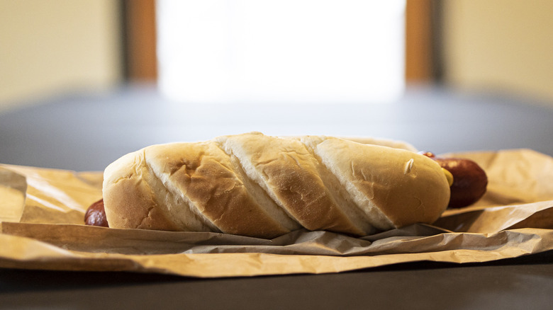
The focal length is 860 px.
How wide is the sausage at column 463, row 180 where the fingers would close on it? 24 millimetres
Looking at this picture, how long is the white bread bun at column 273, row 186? 146 millimetres
